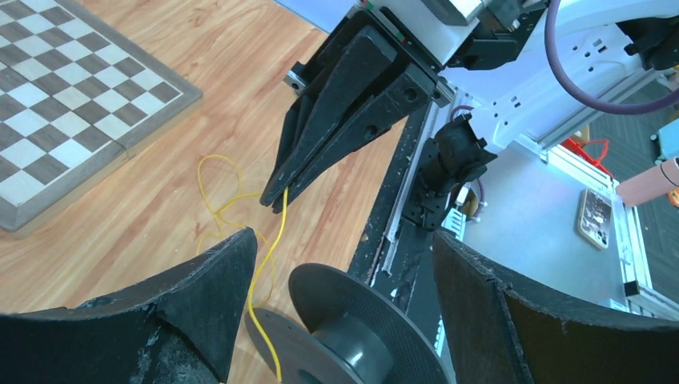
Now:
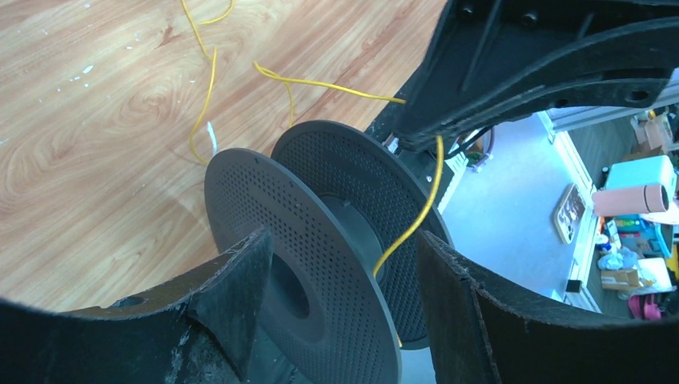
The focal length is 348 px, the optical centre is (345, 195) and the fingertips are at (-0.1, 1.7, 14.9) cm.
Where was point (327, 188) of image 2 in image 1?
[332, 305]
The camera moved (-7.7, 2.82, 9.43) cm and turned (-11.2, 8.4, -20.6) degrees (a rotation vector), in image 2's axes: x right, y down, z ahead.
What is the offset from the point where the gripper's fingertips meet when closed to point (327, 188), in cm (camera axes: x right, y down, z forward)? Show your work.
In image 1: (332, 305)
Lens distortion: small
Corrected for the turn = (332, 305) rotated by (11.2, -8.4, 20.6) degrees = (257, 216)
Shift in x = 257 - 327 = -70 px
Pixels from centre = 257 - 345 = -88 px
Depth = (focal length * move right - pixels from centre * move ahead) / shift = (348 * (-7.7) - (-88) * 9.43) / (-70) = (-2679.6 - (-829.84)) / (-70) = -1849.76 / (-70) = 26.4 cm
Right of the camera = (x - centre x) * depth / focal length = (327 - 345) * 26.4 / 348 = -1.4 cm
Down from the camera = (y - centre y) * depth / focal length = (188 - 195) * 26.4 / 348 = -0.5 cm
Offset = (right, down, depth) - fingertips = (-1.4, -0.5, 26.4) - (-0.1, 1.7, 14.9) = (-1.3, -2.2, 11.5) cm
Would closing now pinch that exact spot? no
